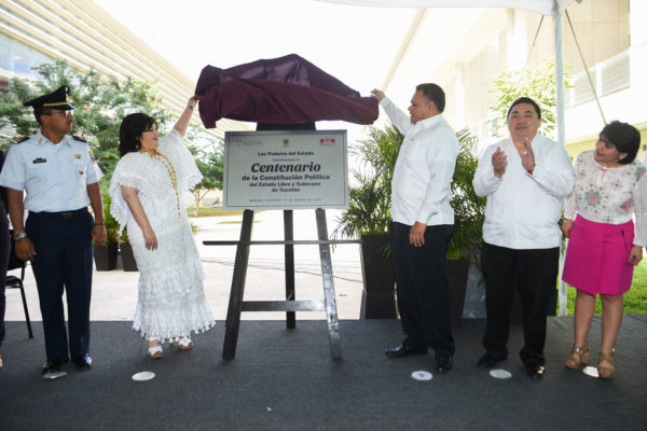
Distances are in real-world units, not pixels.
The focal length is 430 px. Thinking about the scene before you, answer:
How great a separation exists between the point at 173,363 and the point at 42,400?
2.38 ft

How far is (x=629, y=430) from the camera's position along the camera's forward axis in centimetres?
194

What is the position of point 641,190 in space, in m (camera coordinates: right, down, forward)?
(1.77, -0.14, 2.38)

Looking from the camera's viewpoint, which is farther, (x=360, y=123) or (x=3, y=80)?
(x=3, y=80)

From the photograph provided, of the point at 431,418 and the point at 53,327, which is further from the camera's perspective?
the point at 53,327

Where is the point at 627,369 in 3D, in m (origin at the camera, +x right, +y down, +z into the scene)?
(1.87, 0.94, 2.63)

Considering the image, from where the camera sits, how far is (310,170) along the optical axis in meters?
3.05

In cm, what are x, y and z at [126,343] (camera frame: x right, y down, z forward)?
(-147, 96, 320)

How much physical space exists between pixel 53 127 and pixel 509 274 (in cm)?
289

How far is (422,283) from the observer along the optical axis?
2.60 metres

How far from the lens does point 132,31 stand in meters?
35.8

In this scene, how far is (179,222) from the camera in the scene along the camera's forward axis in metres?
2.88

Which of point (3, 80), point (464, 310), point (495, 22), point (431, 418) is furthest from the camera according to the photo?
point (3, 80)

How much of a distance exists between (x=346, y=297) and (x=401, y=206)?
2.66 m

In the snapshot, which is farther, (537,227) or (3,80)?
(3,80)

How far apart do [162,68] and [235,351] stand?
48.8 metres

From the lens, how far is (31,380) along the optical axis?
2.55 meters

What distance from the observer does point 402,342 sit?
10.0ft

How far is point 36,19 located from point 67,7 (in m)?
5.74

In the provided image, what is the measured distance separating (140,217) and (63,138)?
2.24ft

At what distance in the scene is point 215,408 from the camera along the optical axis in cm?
218

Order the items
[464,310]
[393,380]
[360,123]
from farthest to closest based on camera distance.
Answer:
[464,310]
[360,123]
[393,380]

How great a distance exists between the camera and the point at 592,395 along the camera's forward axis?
228 centimetres
